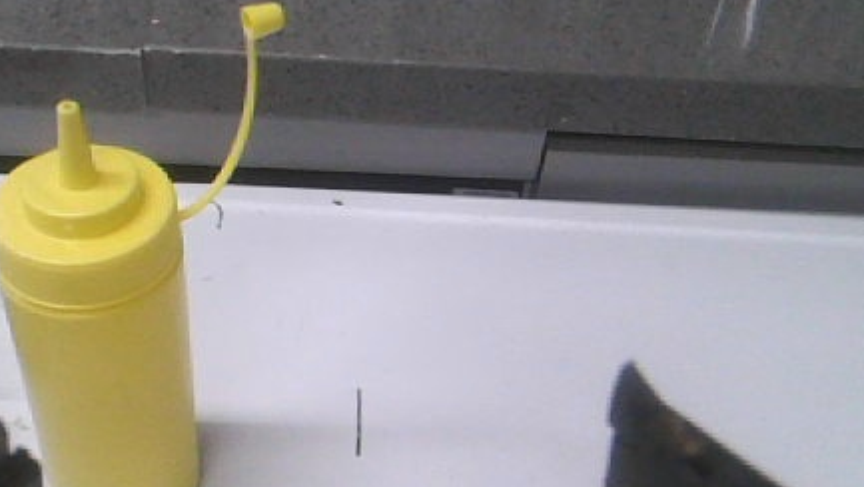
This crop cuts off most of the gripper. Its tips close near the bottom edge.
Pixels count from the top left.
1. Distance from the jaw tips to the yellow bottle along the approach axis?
0.180 meters
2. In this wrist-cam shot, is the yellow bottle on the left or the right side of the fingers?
left
